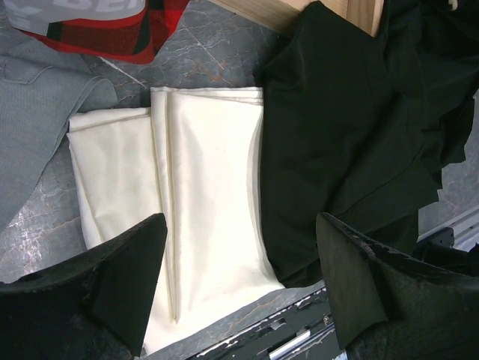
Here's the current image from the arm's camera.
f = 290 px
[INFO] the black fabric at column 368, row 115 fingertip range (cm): 28.8
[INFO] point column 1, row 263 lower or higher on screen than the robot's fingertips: lower
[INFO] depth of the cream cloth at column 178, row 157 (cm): 27.9
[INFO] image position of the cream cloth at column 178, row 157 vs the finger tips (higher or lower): higher
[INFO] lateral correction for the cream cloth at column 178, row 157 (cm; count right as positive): -5.9
